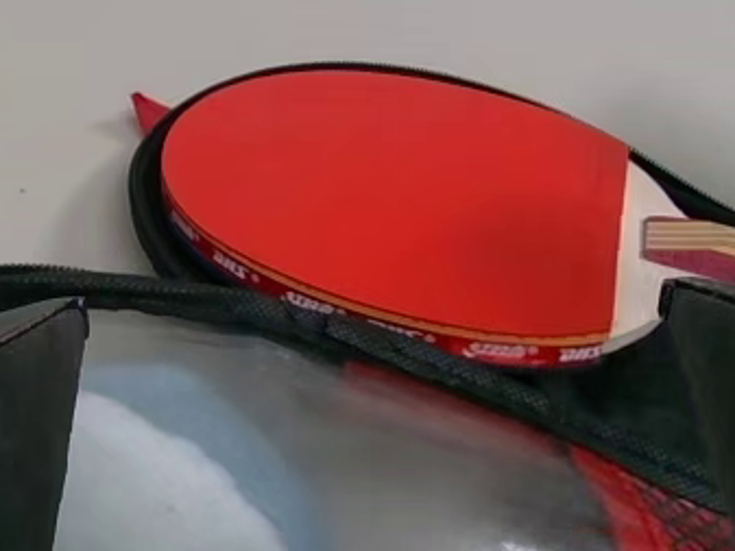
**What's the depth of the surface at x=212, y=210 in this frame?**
Around 223mm.

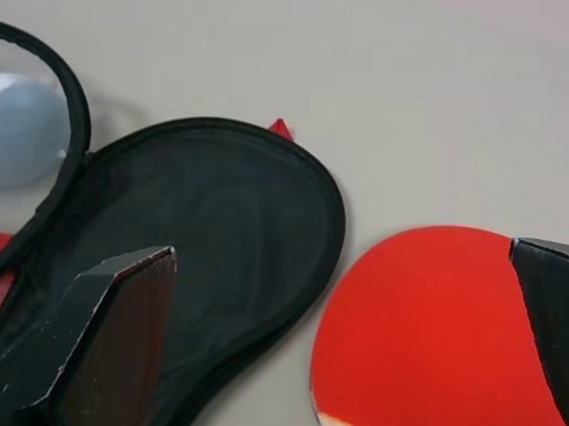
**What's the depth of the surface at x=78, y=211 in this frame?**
Around 307mm.

